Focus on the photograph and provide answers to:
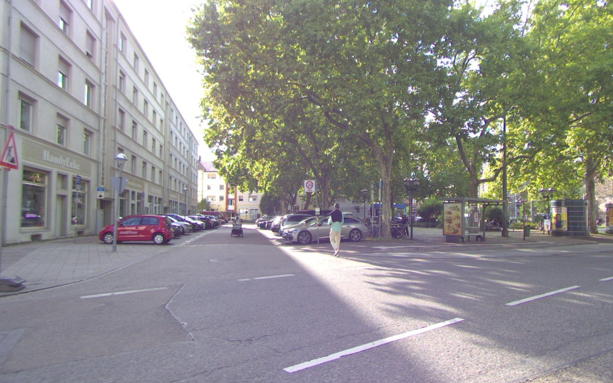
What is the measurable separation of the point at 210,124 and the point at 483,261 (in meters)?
27.7

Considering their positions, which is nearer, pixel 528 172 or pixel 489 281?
pixel 489 281

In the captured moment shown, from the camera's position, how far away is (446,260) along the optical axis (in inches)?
462

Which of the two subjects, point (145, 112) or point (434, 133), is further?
point (145, 112)

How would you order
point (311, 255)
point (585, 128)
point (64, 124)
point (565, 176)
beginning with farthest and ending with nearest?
point (565, 176) > point (585, 128) > point (64, 124) > point (311, 255)

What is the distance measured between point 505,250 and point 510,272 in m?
8.15

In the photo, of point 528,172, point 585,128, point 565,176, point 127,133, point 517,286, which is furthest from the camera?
point 565,176

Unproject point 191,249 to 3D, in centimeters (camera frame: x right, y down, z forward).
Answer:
(-453, 217, 1495)

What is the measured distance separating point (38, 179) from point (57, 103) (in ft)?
13.5

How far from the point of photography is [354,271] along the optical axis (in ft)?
30.2

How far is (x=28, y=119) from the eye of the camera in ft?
60.1

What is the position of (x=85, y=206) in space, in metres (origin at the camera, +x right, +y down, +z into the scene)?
(-14.31, 0.93, 24.66)

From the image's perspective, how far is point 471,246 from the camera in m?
18.6

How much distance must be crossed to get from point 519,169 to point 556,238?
14.8m

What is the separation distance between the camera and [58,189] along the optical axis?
20867mm

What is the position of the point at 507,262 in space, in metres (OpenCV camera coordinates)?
(6.07, 2.05, 11.58)

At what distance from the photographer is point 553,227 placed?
29696 mm

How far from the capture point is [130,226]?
19.3m

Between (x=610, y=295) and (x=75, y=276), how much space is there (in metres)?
10.7

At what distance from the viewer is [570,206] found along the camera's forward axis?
95.9 feet

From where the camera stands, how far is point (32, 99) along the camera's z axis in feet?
60.2

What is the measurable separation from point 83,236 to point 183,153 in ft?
150

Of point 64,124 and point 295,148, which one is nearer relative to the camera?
point 64,124
